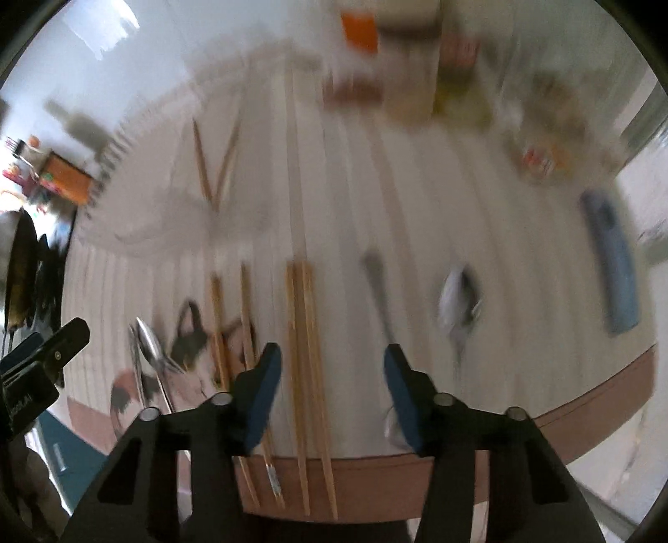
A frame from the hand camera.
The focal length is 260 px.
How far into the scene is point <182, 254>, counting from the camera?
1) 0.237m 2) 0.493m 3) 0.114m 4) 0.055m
1) 0.237m
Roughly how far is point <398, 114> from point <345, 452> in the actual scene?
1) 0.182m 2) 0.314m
2) 0.314m
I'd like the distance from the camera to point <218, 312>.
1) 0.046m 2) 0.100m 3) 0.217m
3) 0.217m
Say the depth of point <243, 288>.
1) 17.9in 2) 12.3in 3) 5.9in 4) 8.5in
4) 8.5in
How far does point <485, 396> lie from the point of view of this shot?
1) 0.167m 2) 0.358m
1) 0.167m
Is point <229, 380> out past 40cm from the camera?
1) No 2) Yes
1) No
